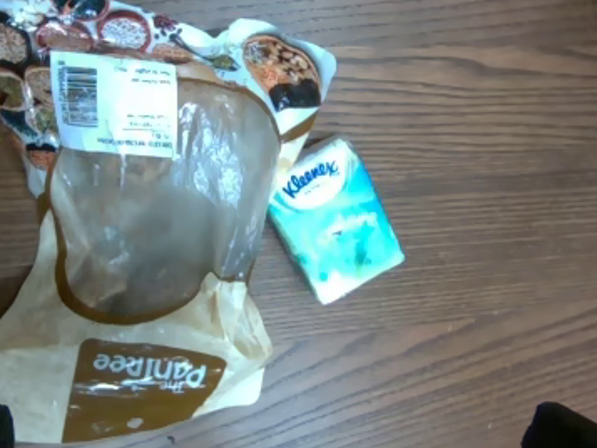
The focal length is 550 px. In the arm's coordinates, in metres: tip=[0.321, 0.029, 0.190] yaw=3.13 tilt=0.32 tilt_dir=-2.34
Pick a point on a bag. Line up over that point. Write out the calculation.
Bag: pixel (136, 249)
Spot straight below the gripper: (184, 232)
Offset right in the image ≈ -0.021 m
Offset up in the image ≈ -0.008 m
Image right, in the arm's axes = (cos(yaw), sin(yaw)) = (cos(3.13), sin(3.13)) = (-1.000, 0.012)
Image up, in the arm's axes = (-sin(yaw), cos(yaw)) = (-0.012, -1.000)
Move = offset right · image right + offset up · image up = -0.021 · (-1.000, 0.012) + (-0.008) · (-0.012, -1.000) = (0.021, 0.008) m
Target = tip + move = (0.321, 0.029) + (0.021, 0.008) = (0.342, 0.037) m
Distance to move = √(0.021² + 0.008²) = 0.022 m
Lined up already (within 0.02 m)? 0.022 ≥ 0.02, so no
